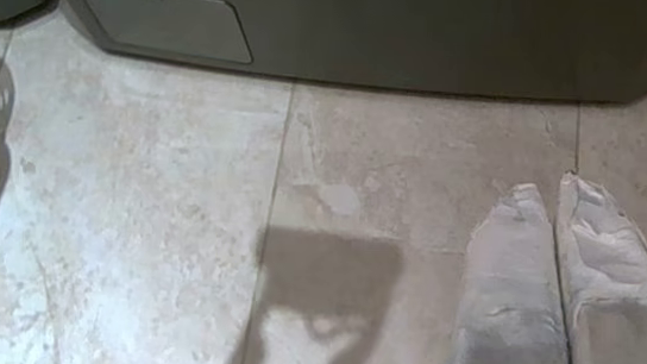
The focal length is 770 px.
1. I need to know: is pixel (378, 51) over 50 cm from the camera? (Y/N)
Y
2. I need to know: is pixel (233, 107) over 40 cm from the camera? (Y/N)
Y
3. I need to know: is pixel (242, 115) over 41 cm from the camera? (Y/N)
Y
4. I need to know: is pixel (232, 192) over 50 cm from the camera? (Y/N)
Y
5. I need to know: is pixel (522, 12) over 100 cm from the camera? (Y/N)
N
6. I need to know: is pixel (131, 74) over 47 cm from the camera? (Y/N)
Y
